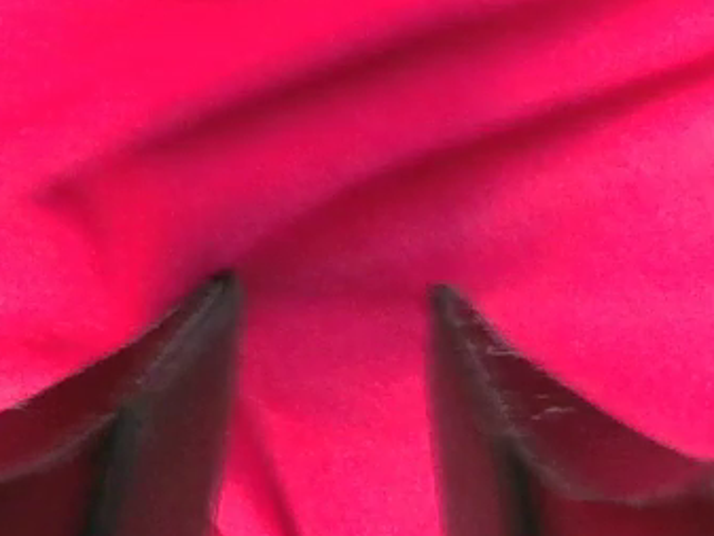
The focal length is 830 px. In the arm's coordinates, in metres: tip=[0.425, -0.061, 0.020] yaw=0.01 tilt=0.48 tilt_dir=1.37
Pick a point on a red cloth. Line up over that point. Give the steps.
Red cloth: pixel (613, 13)
Going straight down, the gripper lands at: (329, 293)
Error right in the picture ≈ 0.046 m
Error up in the picture ≈ 0.051 m
Picture right, in the arm's axes = (cos(yaw), sin(yaw)) = (cos(0.01), sin(0.01)) = (1.000, 0.010)
Picture up, in the arm's axes = (-sin(yaw), cos(yaw)) = (-0.010, 1.000)
Move = error right × picture right + error up × picture up = 0.046 × (1.000, 0.010) + 0.051 × (-0.010, 1.000) = (0.045, 0.051) m
Goal = tip + move = (0.425, -0.061) + (0.045, 0.051) = (0.470, -0.010) m
Distance to move = √(0.045² + 0.051²) = 0.068 m
Lined up before moving (within 0.02 m)? 0.068 ≥ 0.02, so no
